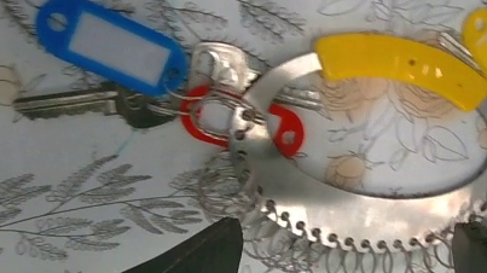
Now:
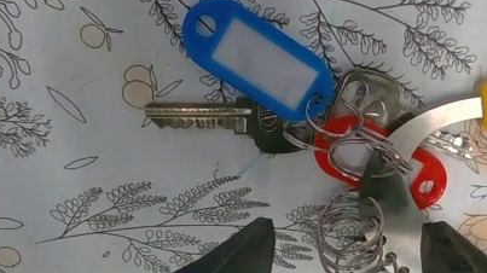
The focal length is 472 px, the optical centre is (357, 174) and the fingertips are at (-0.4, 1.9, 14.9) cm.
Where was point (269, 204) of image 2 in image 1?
[151, 176]
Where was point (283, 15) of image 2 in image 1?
[129, 4]
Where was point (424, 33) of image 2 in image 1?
[257, 5]
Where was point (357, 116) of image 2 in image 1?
[212, 84]
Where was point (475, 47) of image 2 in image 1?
[303, 12]
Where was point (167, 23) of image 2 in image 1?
[20, 24]
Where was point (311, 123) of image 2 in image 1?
[174, 96]
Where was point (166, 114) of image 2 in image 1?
[34, 106]
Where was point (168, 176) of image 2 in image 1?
[48, 165]
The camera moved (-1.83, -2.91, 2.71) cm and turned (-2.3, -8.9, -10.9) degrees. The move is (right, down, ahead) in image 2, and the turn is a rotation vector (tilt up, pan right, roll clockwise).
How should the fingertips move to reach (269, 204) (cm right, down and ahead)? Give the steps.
In image 1: (151, 176)
Lens distortion: small
With the camera's turn undone = (151, 176) rotated by (2.3, 8.9, 10.9) degrees = (237, 127)
Parallax in y = 127 - 204 = -77 px
Pixels from centre = 127 - 174 = -47 px
Depth = (focal length * move down - pixels from centre * move ahead) / parallax = (472 * (-2.91) - (-47) * 2.71) / (-77) = (-1373.52 - (-127.37)) / (-77) = -1246.15 / (-77) = 16.2 cm
Right of the camera = (x - centre x) * depth / focal length = (269 - 357) * 16.2 / 472 = -3.0 cm
Down from the camera = (y - centre y) * depth / focal length = (204 - 174) * 16.2 / 472 = 1.0 cm
From the fingertips = (right, down, depth) - fingertips = (-3.0, 1.0, 16.2) - (-0.4, 1.9, 14.9) = (-2.6, -0.9, 1.3) cm
Between the fingers? maybe
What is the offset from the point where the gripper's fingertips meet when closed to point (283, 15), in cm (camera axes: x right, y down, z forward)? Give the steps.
In image 1: (129, 4)
Lens distortion: small
With the camera's turn undone = (129, 4) rotated by (2.3, 8.9, 10.9) degrees = (246, -40)
Parallax in y = -40 - 15 = -55 px
Pixels from centre = -40 - 174 = -214 px
Depth = (focal length * move down - pixels from centre * move ahead) / parallax = (472 * (-2.91) - (-214) * 2.71) / (-55) = (-1373.52 - (-579.94)) / (-55) = -793.58 / (-55) = 14.4 cm
Right of the camera = (x - centre x) * depth / focal length = (283 - 357) * 14.4 / 472 = -2.3 cm
Down from the camera = (y - centre y) * depth / focal length = (15 - 174) * 14.4 / 472 = -4.9 cm
From the fingertips = (right, down, depth) - fingertips = (-2.3, -4.9, 14.4) - (-0.4, 1.9, 14.9) = (-1.9, -6.8, -0.5) cm
Between the fingers? no
